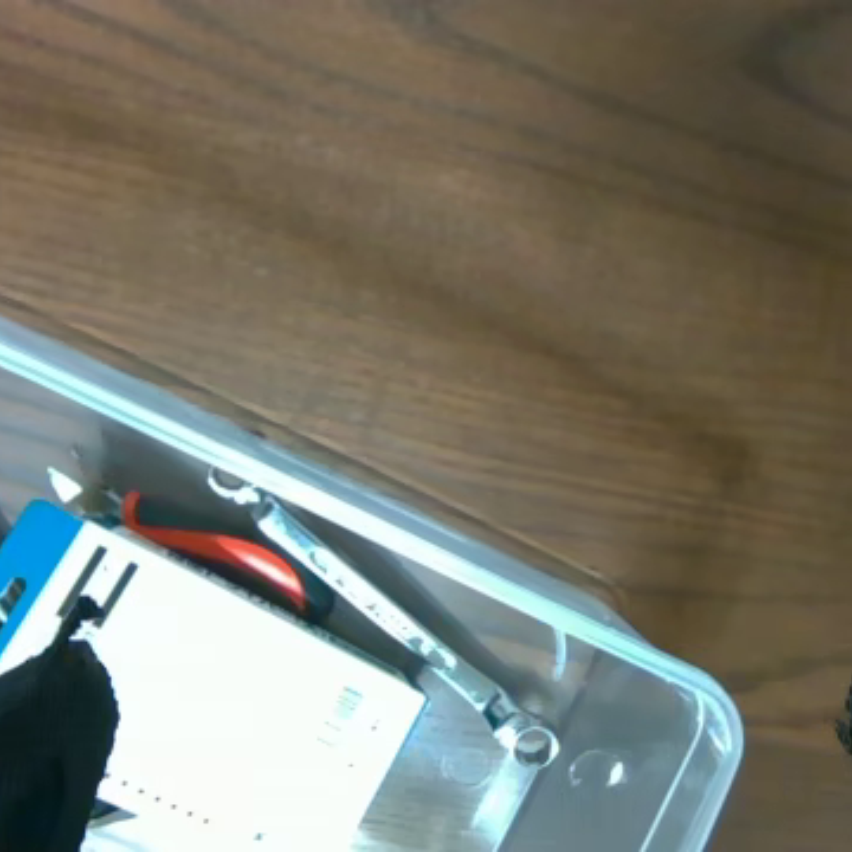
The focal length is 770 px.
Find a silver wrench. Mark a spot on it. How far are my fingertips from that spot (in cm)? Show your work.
Where the fingertips would meet: at (471, 704), depth ≈ 9.5 cm
Silver wrench: at (531, 741), depth ≈ 30.1 cm
Forward = object depth - fingertip depth = 30.1 - 9.5 = 20.6 cm
Right of the fingertips ≈ 2.3 cm
Down from the fingertips ≈ 9.1 cm
Total distance = sqrt(forward^2 + right^2 + down^2) = sqrt(20.6^2 + 2.3^2 + 9.1^2) = 22.6 cm
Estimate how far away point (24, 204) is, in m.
0.277
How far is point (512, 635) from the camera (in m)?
0.298
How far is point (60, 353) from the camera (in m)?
0.282
